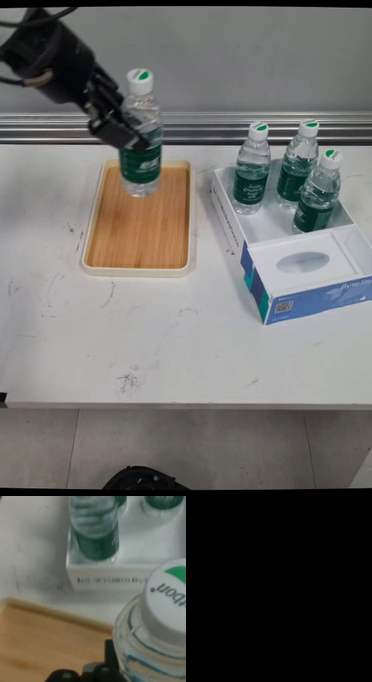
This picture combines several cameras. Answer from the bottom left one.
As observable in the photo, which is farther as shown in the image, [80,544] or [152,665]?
[80,544]

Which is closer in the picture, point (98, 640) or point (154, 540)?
point (98, 640)

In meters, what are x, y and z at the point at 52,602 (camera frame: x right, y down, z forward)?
(-0.060, 0.021, 0.489)

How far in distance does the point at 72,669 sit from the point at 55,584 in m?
0.13

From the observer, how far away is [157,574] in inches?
5.03

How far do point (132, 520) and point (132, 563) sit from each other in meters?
0.08

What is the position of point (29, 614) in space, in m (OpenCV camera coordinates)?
(-0.093, 0.038, 0.482)

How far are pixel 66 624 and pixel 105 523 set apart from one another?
159 millimetres

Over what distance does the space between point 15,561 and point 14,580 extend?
33 mm

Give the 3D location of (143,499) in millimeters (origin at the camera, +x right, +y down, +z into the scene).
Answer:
(83, -146, 539)

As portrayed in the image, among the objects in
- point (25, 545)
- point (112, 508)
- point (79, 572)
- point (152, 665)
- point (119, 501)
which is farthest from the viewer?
point (25, 545)

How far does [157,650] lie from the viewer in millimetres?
133

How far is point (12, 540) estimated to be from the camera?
540 mm

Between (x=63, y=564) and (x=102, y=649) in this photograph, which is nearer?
(x=102, y=649)

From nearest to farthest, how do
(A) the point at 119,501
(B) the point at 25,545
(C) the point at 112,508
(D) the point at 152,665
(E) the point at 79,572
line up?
(D) the point at 152,665 → (C) the point at 112,508 → (E) the point at 79,572 → (A) the point at 119,501 → (B) the point at 25,545

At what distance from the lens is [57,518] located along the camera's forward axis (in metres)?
0.55

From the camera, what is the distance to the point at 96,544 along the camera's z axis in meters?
0.43

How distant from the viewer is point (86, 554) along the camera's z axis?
460 millimetres

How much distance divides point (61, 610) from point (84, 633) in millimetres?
46

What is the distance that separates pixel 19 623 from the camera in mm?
479

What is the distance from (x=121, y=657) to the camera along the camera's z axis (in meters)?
0.15

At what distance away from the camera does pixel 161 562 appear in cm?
49.2

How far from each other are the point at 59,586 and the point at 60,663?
117 mm
